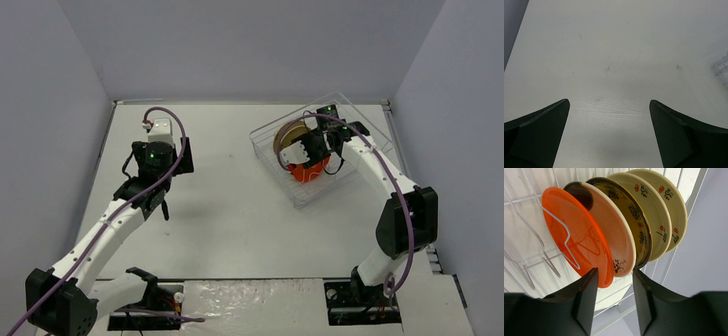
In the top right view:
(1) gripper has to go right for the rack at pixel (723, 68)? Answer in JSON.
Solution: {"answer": true}
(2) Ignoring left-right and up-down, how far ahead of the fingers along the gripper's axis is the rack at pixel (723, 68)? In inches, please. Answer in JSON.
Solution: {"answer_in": 7.4}
